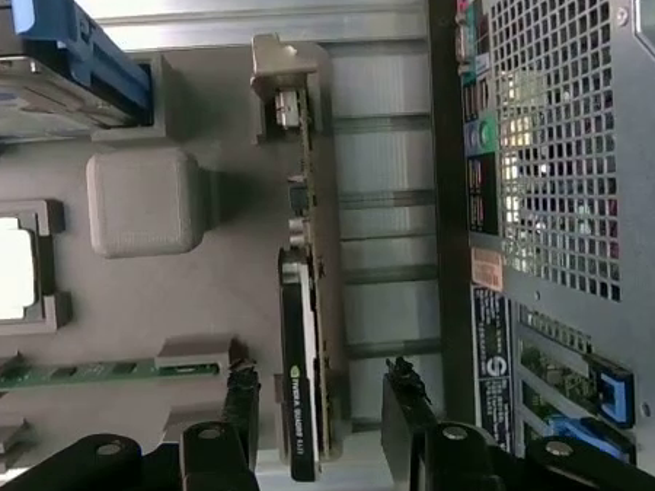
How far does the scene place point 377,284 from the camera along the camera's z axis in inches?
12.21

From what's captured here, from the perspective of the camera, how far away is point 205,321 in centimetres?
29.8

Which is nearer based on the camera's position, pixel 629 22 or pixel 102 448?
pixel 102 448

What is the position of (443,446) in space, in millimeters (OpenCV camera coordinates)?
(20, 35, 103)

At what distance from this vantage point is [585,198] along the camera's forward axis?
0.182 m

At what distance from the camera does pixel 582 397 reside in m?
0.198

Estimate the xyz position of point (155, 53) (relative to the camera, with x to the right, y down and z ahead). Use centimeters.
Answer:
(-7.6, -8.5, 24.5)

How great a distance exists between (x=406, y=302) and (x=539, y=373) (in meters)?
0.078

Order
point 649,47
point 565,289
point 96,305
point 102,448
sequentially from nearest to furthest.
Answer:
point 102,448
point 649,47
point 565,289
point 96,305

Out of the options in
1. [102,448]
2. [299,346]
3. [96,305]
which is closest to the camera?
[102,448]

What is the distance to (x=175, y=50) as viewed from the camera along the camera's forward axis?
0.289 meters

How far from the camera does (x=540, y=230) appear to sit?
0.711ft

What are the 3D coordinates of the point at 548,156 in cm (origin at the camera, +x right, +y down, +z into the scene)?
(7.8, -3.2, 20.5)

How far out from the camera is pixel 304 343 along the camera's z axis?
0.740ft

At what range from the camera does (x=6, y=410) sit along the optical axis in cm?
29.0

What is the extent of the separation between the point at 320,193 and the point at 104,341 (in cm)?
13.6

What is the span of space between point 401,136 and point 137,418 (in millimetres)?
202

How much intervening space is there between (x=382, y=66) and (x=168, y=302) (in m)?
0.167

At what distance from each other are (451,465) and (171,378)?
7.94 inches

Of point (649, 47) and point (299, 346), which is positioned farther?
point (299, 346)

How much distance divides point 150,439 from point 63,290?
8.9cm

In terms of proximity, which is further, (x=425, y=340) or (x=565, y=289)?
(x=425, y=340)

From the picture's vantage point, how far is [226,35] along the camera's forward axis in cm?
29.2
